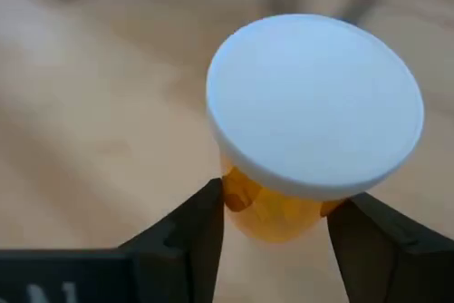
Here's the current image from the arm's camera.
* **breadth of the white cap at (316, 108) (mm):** 45
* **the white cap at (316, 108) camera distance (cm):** 6
